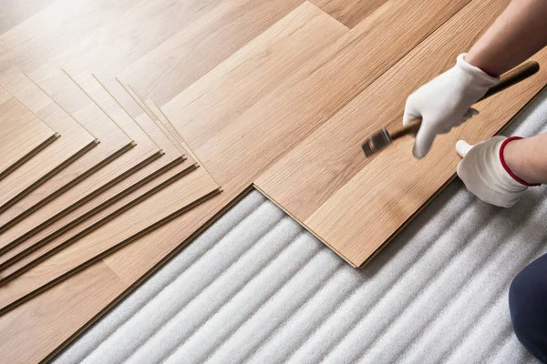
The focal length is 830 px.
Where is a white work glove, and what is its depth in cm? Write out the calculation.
Position in the image: (446, 102)
Opposite edges: (413, 153), (479, 69)
Size in pixels = sqrt((479 - 413)**2 + (153 - 69)**2) = 107 px
Actual size ~ 14.8 cm
Distance from the camera = focal length * actual size / size in pixels = 830 * 14.8 / 107 = 114.8 cm
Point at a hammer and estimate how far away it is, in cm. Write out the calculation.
Position in the image: (416, 123)
Opposite edges: (363, 150), (538, 65)
Size in pixels = sqrt((538 - 363)**2 + (150 - 65)**2) = 195 px
Actual size ~ 27.3 cm
Distance from the camera = focal length * actual size / size in pixels = 830 * 27.3 / 195 = 116.2 cm
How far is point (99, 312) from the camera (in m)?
1.220
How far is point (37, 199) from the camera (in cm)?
124.4
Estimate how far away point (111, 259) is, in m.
1.252
